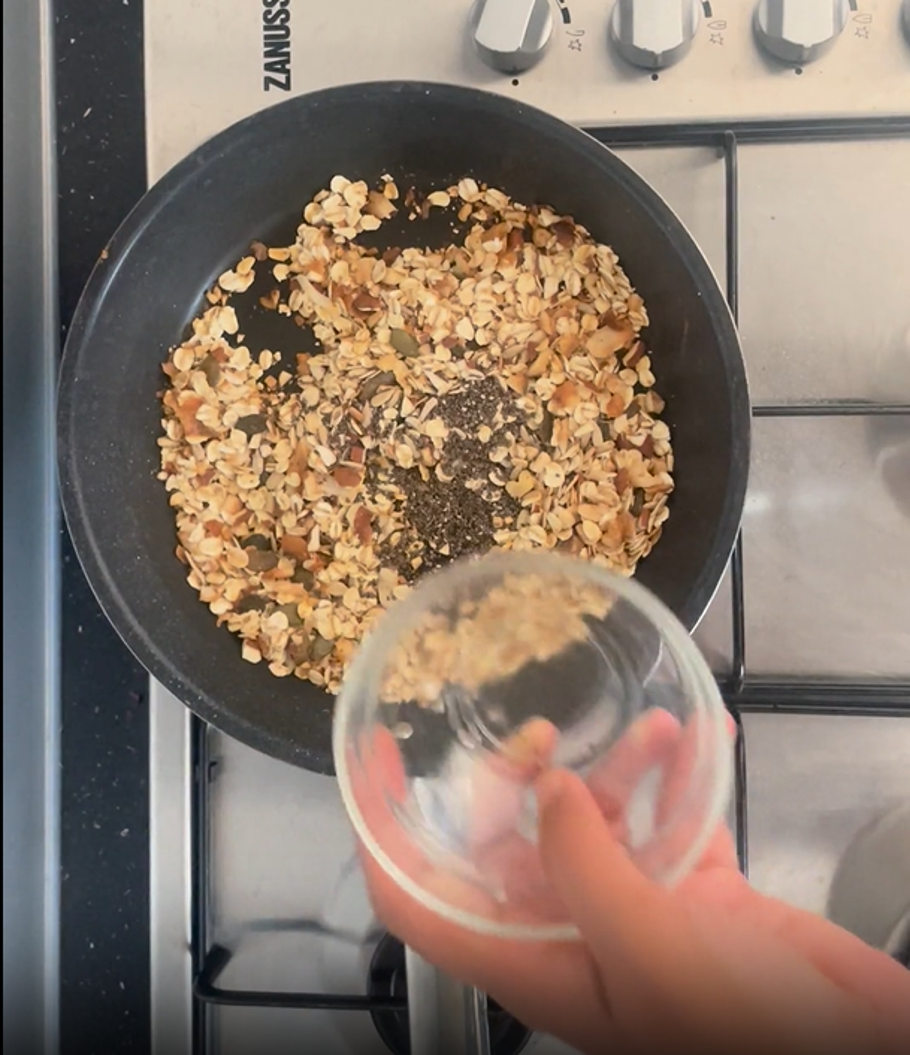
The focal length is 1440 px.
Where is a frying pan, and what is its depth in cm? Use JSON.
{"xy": [268, 208], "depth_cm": 52.0}
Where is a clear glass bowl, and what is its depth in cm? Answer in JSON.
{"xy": [519, 721], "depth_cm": 47.5}
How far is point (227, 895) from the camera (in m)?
0.509
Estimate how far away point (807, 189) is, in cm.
49.6
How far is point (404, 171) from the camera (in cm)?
51.8
